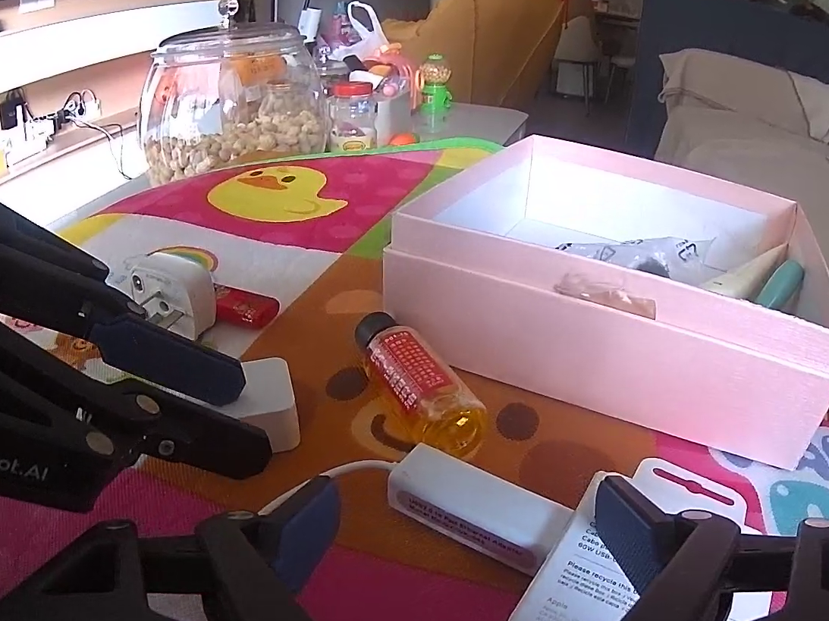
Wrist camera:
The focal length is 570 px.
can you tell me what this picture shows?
a robot gripper's view of a colourful cartoon-print cloth with a pink box, a little bottle of yellow liquid and some white adapters on it, with a big glass jar behind.

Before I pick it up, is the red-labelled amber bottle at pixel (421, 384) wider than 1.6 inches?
No.

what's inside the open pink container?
some clear plastic packaging and a teal-ended thing

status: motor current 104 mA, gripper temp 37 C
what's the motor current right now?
104 mA

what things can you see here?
pink box, small bottle, white adapters, white carton, big glass jar, gripper fingers

